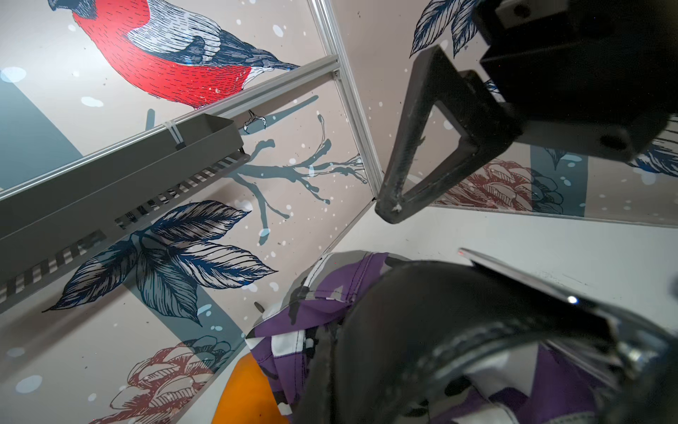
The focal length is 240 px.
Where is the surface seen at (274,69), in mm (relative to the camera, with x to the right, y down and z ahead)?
(-151, -308, 570)

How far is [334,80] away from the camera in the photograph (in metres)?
0.687

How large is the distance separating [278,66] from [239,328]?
0.590 metres

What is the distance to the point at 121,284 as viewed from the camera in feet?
1.355

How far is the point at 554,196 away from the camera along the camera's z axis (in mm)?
521

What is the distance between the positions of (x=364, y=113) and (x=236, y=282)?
1.838 feet

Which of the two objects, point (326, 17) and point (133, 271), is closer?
point (133, 271)

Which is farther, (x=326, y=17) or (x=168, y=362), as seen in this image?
(x=326, y=17)

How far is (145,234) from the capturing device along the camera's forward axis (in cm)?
43.2

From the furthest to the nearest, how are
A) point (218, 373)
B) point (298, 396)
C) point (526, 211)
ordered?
point (526, 211) > point (218, 373) > point (298, 396)

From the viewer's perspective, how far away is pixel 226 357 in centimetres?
53.6

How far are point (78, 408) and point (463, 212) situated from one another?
0.817 meters

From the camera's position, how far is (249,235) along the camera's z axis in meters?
0.565

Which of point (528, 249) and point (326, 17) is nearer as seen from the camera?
point (528, 249)

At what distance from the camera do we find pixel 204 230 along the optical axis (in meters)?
0.498

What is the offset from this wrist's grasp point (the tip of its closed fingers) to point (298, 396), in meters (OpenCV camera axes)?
(-0.044, 0.152, 0.177)

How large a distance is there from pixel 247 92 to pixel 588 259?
2.195 ft

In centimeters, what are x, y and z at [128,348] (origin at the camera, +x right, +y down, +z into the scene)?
(-37.2, 23.5, 42.3)

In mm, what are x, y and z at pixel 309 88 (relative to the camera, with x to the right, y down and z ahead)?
(-76, -297, 639)

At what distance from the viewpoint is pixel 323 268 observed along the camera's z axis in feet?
0.898

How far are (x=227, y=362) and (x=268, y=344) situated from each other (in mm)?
354

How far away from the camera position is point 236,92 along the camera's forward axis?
1.704ft

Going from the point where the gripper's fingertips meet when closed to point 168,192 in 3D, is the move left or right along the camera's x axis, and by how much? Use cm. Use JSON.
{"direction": "left", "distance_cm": 22.5}

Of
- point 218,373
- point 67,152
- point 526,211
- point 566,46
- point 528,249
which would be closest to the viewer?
point 566,46

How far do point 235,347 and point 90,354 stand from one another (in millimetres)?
245

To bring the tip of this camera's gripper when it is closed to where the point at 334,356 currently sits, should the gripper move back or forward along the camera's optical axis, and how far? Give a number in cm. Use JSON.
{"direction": "back", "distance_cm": 2.1}

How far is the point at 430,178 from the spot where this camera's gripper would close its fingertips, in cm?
9.1
